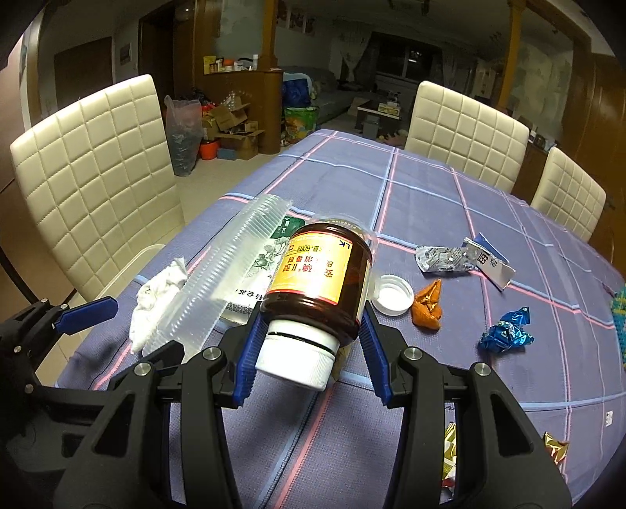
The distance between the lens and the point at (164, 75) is 197.0 centimetres.
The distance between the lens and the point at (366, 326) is 9.9 centimetres.
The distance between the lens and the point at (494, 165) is 55.8 centimetres.
